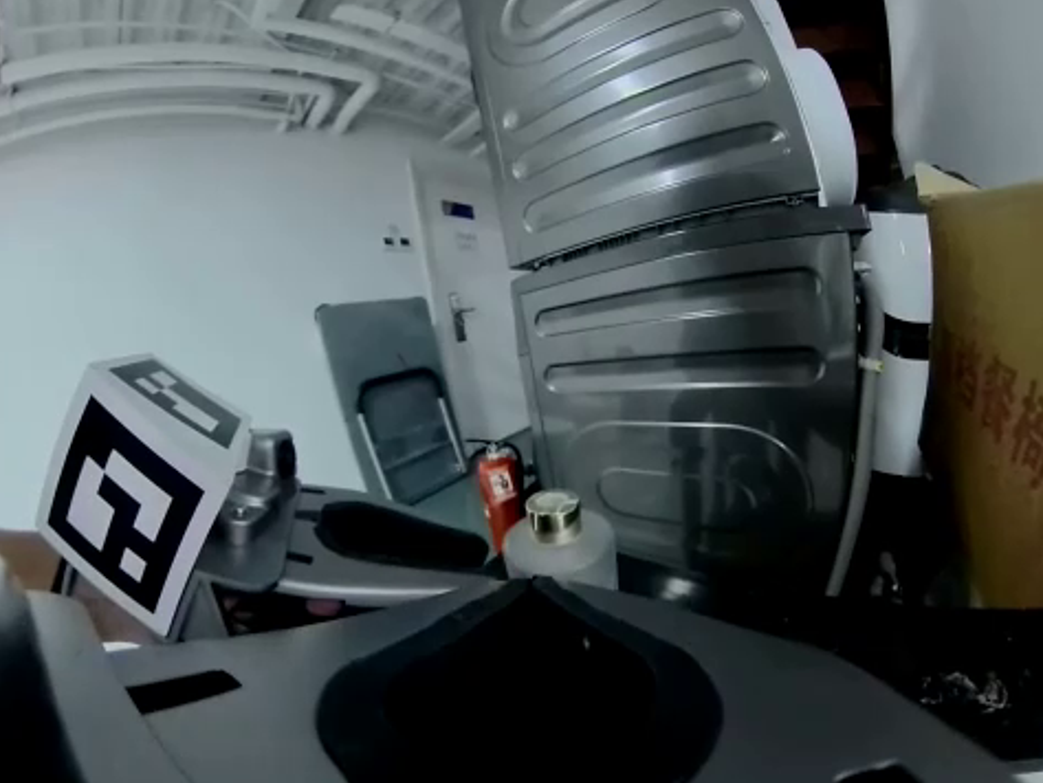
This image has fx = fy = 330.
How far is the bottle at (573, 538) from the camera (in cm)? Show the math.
Physical size ≈ 5.9 cm
Endpoints: (510, 531), (615, 543)
Apparent size = √((615 - 510)² + (543 - 531)²) = 106 px
Depth = focal length · physical size / apparent size = 330 · 5.9 / 106 = 18.4 cm
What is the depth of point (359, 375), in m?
1.504
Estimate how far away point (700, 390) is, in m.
0.412
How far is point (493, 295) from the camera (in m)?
2.436
